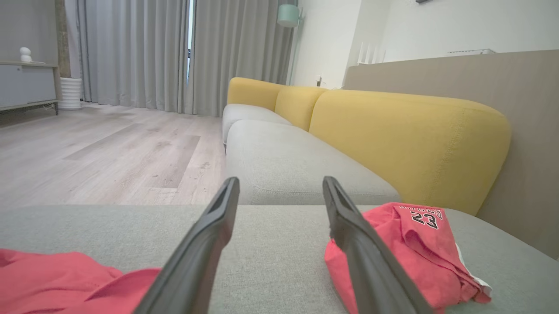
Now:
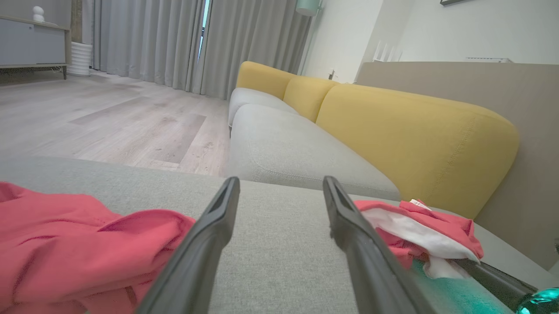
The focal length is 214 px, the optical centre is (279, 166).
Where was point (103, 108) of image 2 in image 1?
[97, 140]
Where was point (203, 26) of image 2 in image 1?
[189, 48]
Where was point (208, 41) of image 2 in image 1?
[195, 61]
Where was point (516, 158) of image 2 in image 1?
[511, 147]
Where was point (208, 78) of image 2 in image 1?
[199, 98]
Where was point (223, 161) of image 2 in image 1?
[221, 180]
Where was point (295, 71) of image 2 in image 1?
[283, 82]
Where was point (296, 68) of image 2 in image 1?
[284, 79]
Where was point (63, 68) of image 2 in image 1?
[54, 104]
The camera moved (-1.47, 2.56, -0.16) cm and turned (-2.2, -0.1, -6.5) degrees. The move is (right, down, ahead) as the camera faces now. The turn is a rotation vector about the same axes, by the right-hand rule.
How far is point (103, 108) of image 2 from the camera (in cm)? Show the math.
In image 1: (97, 140)
Lens distortion: too large to triangulate
Depth ~ 159.0 cm
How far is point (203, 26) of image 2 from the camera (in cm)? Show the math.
In image 1: (189, 48)
Lens distortion: small
Without the rotation = (189, 48) rotated by (2.2, 0.1, 6.5) degrees = (202, 27)
Shift in x = 202 - 203 = -1 px, too small to triangulate
Depth ~ 296.9 cm
